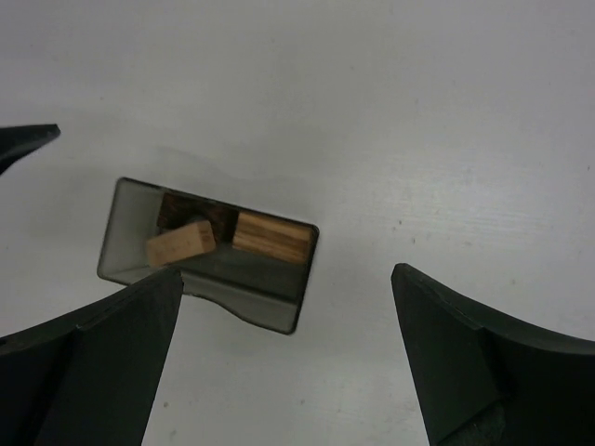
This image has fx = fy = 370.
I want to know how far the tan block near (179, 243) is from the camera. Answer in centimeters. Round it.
30 centimeters
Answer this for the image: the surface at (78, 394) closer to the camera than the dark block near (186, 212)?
yes
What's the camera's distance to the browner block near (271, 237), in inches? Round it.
12 inches
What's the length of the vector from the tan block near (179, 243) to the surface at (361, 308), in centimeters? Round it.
16 centimeters
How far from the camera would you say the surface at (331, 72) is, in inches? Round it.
12 inches
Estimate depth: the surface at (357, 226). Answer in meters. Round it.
0.31 meters
